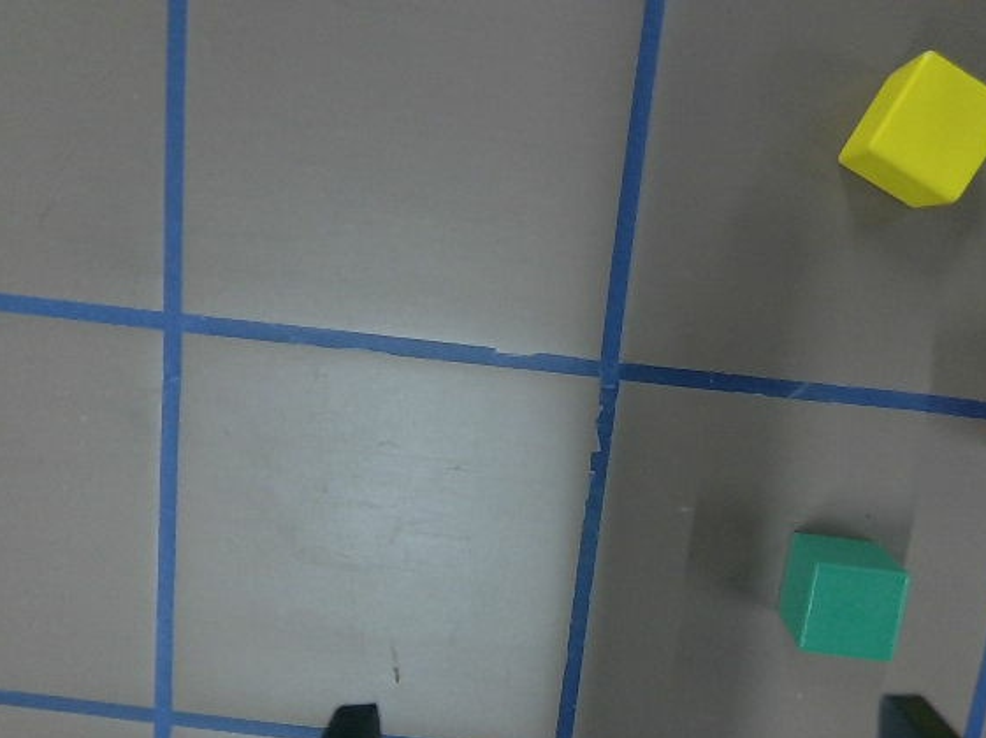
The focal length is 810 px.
1. Give me the side offset to the green cube @ (842, 601), measured from the fingertips.
Around 5.1 in to the right.
2. Vertically, in the gripper's view, how far is the yellow cube @ (932, 123) from the jaws' center line?
Nudge it 6.6 in up.
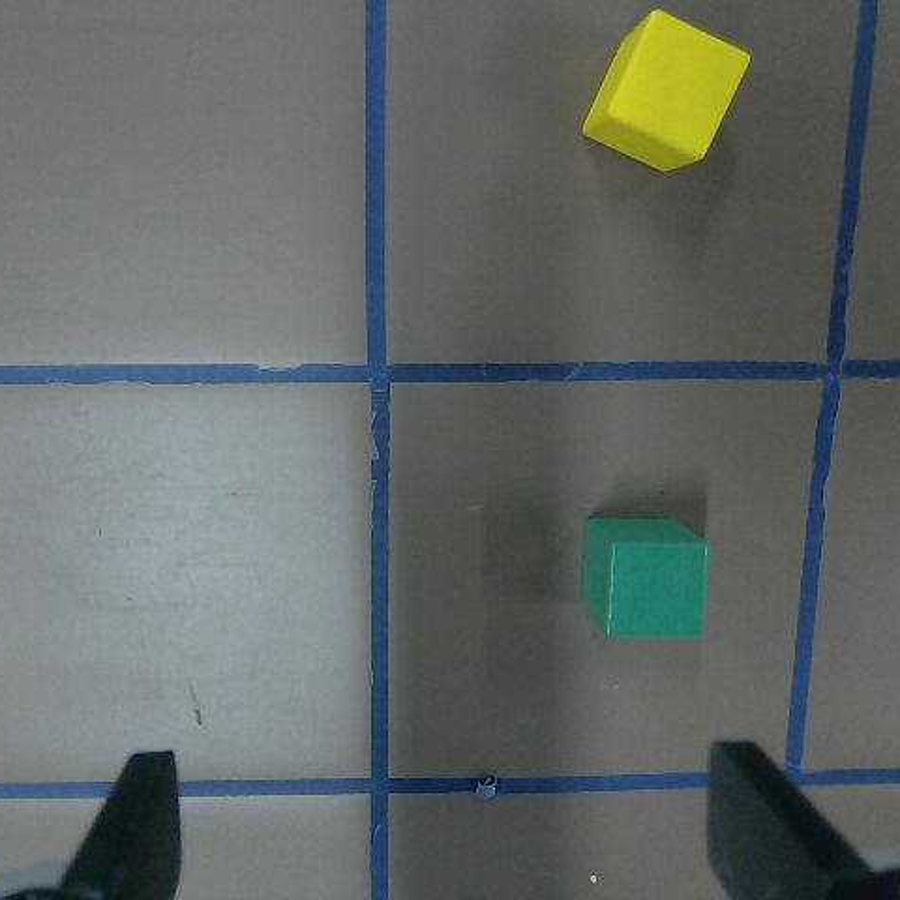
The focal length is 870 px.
3. Give me the side offset to the yellow cube @ (660, 104), measured from the fingertips.
Around 4.5 in to the right.
4. Vertically, in the gripper's view, how far is the yellow cube @ (660, 104) from the jaws' center line?
Nudge it 7.3 in up.
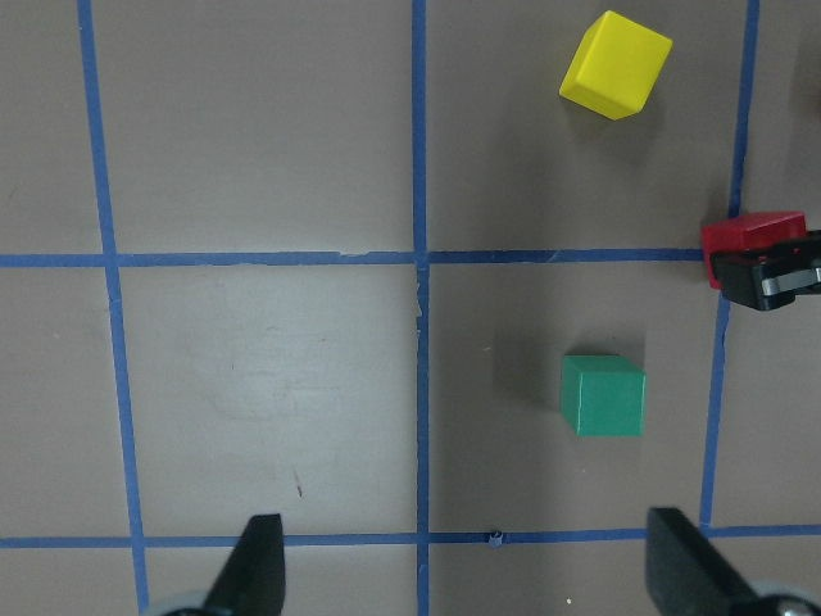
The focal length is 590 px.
5. Give me the side offset to the yellow cube @ (620, 57), measured from the fingertips.
Around 4.7 in to the right.
6. Vertically, in the gripper's view, how far is the yellow cube @ (620, 57) from the jaws' center line?
Nudge it 7.7 in up.
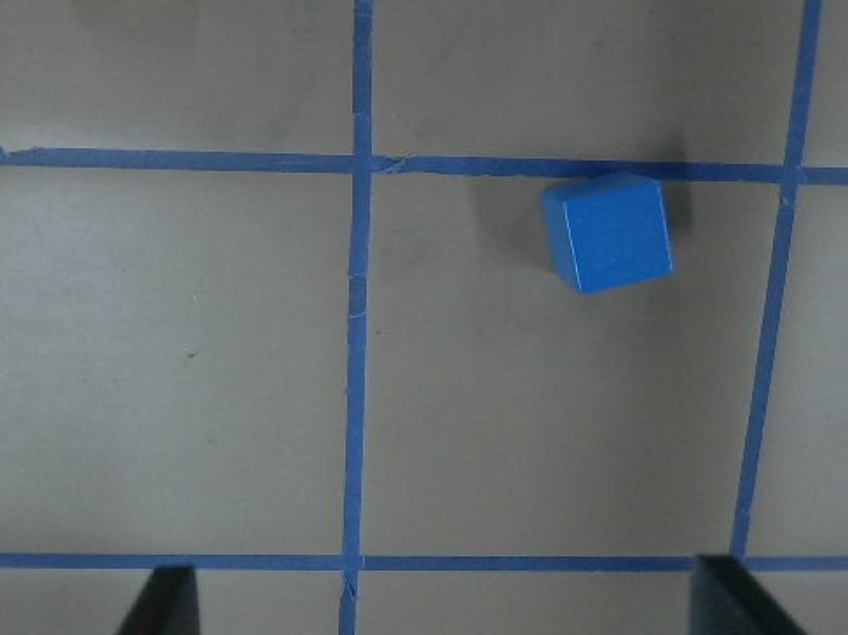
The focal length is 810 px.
7. Give me the side offset to the blue block @ (606, 224), measured from the fingertips.
Around 3.9 in to the right.
8. Vertically, in the gripper's view, how far is the blue block @ (606, 224) from the jaws' center line?
Nudge it 2.4 in up.
